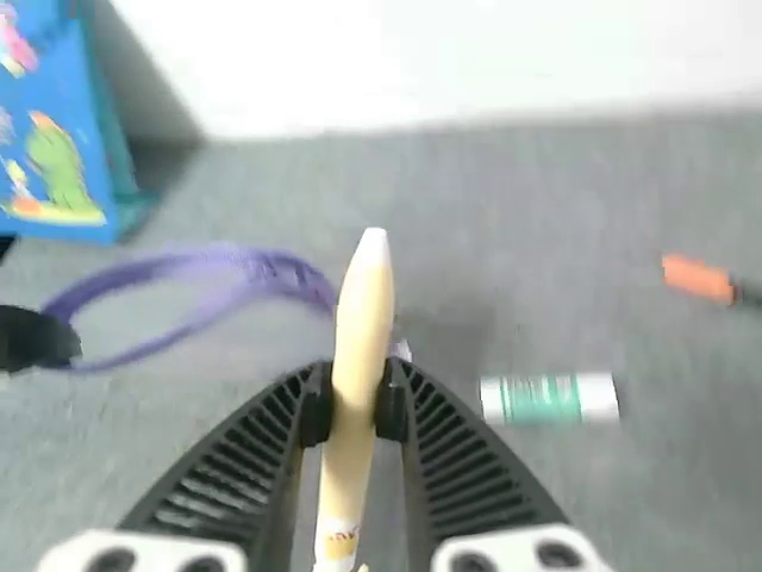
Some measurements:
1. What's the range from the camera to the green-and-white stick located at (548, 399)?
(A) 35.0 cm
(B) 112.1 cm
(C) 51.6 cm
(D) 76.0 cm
A
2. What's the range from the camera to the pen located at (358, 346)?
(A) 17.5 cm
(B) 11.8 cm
B
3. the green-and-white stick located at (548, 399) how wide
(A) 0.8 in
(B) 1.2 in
B
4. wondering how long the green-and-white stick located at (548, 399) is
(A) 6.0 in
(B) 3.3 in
B
